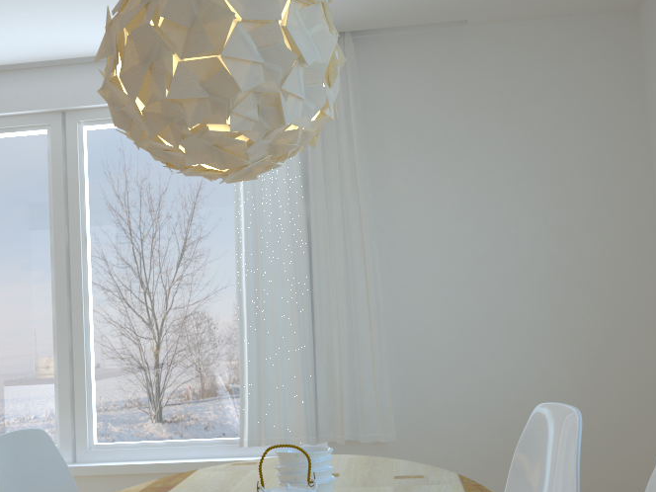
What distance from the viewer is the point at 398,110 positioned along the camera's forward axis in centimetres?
456

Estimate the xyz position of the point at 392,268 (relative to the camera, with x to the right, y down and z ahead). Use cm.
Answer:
(33, 11, 449)

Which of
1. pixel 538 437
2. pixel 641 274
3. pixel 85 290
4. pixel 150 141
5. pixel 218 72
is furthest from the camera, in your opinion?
pixel 85 290

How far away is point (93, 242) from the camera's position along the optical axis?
4726 mm

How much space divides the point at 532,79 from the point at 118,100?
2.87 metres

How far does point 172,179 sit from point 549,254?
2.02 metres

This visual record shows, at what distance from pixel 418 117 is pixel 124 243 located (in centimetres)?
171

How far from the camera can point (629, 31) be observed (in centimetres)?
451

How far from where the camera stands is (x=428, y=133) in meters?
4.54

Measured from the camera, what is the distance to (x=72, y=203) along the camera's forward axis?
15.5 ft

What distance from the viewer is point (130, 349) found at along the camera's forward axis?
466 centimetres

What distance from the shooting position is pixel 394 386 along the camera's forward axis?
4.44m

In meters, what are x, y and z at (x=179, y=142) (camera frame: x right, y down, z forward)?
(-0.36, -0.25, 2.08)

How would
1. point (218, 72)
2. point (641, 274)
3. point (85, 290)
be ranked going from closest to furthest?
1. point (218, 72)
2. point (641, 274)
3. point (85, 290)

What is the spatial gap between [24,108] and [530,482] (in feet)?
10.9

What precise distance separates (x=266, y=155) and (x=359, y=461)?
130 centimetres

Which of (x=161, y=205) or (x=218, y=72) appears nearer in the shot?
(x=218, y=72)

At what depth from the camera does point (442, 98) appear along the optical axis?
4551 mm

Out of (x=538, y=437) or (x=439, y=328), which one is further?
(x=439, y=328)

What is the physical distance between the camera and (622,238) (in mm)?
4421

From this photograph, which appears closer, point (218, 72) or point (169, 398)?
point (218, 72)

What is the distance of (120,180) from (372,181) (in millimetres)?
1388

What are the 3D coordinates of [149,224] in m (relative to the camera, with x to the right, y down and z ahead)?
(-0.97, -0.12, 4.71)
